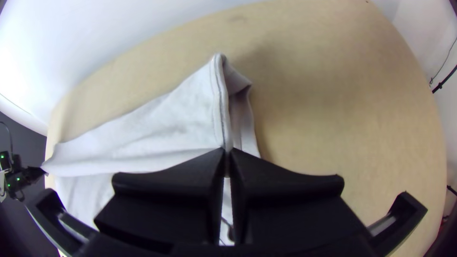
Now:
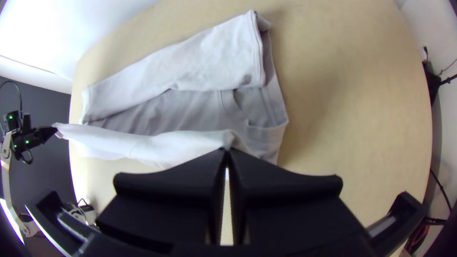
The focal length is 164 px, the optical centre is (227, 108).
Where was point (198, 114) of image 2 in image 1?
hidden
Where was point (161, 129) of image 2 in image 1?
hidden
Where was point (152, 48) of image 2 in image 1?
[108, 118]
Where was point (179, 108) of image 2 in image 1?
hidden
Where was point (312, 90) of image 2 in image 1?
hidden
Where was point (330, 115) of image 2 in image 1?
hidden
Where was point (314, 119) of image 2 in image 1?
hidden
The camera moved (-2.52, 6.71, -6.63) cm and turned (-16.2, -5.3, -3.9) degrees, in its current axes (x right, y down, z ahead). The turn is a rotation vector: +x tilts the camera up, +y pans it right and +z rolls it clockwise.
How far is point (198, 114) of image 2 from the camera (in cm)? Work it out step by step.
Same point in image 1: hidden, so can't triangulate
Estimated depth ≈ 25.0 cm
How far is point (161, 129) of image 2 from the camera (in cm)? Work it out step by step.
Same point in image 1: hidden, so can't triangulate
Estimated depth ≈ 27.3 cm
